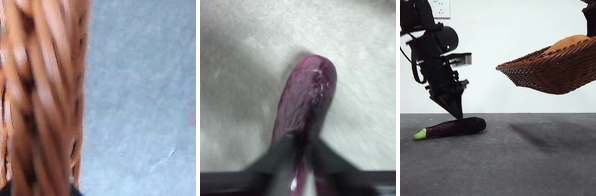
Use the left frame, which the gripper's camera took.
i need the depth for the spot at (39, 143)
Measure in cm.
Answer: 9.6
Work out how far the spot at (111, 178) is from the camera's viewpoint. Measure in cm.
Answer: 32.2
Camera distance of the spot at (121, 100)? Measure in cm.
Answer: 31.6
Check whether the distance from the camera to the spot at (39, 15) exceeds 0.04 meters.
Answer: Yes
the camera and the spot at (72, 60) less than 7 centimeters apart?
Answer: No
